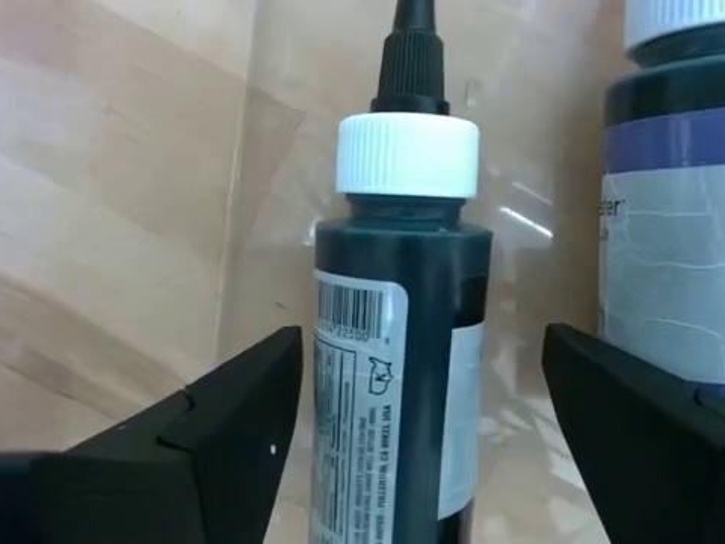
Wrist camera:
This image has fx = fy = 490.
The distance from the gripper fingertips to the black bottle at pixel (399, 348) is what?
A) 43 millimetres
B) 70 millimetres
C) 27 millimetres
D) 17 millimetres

C

